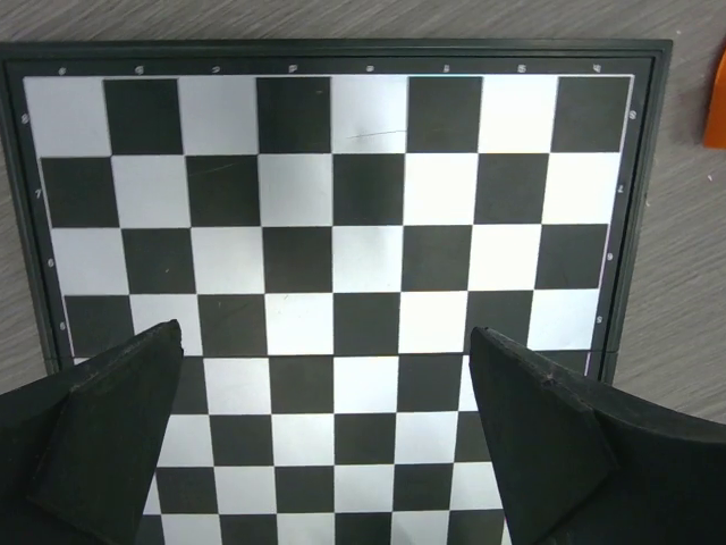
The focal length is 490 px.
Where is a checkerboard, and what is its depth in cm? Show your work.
Pixel: (340, 212)
Edges: (49, 302), (608, 302)
Span in pixels = 608 - 49 = 559 px
True span ≈ 29.8 cm
Depth = focal length · true span / span in pixels = 490 · 29.8 / 559 = 26.1 cm
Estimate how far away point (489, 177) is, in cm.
24.2
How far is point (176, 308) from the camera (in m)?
0.26
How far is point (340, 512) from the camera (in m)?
0.30
